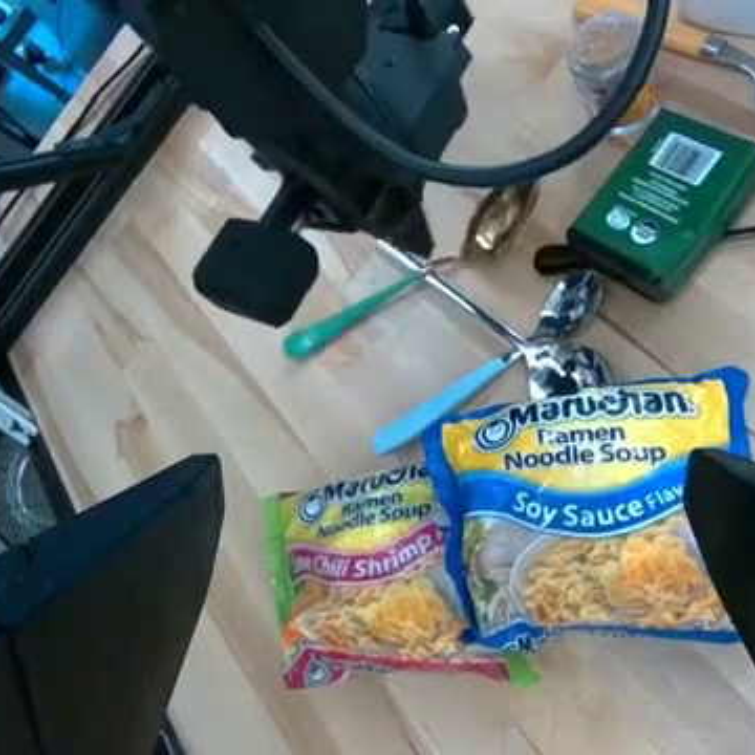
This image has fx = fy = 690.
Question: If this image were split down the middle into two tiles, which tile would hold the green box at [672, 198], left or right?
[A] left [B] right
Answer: B

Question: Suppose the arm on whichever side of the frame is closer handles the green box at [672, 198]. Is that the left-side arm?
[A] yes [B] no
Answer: B

